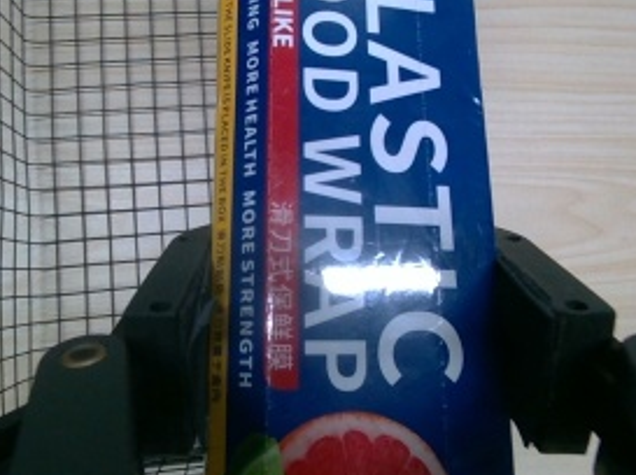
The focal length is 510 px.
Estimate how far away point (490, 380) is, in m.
0.082
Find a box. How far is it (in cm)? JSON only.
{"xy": [359, 422], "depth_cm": 7.6}
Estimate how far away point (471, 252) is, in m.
0.086
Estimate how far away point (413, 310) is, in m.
0.082
